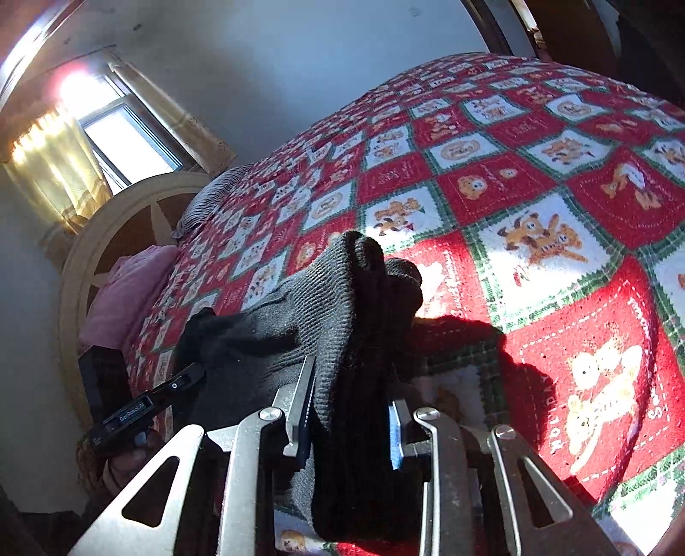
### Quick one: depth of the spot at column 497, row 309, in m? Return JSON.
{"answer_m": 0.129}

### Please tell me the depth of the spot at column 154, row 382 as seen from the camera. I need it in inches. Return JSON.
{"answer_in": 15.0}

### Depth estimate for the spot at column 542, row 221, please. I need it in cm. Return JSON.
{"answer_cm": 13.5}

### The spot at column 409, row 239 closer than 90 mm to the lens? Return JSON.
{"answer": false}

